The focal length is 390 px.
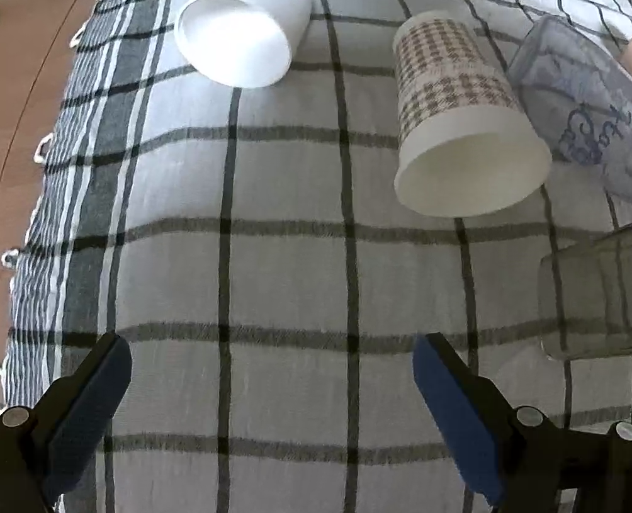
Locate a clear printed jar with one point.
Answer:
[598, 119]

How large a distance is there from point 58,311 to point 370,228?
0.570ft

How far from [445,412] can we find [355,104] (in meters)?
0.178

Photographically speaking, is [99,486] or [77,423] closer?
[77,423]

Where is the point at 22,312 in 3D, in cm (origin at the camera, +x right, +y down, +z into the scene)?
(-16.6, 3.6, 17.4)

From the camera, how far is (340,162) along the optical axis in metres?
0.203

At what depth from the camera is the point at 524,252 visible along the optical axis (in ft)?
0.631

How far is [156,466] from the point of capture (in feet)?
0.518

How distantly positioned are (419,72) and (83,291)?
20.3 cm

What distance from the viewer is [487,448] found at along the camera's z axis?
6.9 cm

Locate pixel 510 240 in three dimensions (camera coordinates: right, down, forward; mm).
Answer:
(107, -7, 194)

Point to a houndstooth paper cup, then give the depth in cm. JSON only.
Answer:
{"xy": [462, 123], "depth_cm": 13.7}

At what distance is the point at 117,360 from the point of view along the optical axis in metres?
0.093

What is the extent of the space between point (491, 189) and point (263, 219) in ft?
0.379

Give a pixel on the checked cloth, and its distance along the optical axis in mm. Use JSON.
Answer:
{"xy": [276, 245], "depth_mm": 190}

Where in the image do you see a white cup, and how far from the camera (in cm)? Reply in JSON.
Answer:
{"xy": [242, 22], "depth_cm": 16.9}

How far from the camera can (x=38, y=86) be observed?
22.6 centimetres

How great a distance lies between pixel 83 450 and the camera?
0.225 ft

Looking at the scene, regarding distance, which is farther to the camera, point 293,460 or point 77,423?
point 293,460

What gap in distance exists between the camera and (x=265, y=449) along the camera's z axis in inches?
6.44
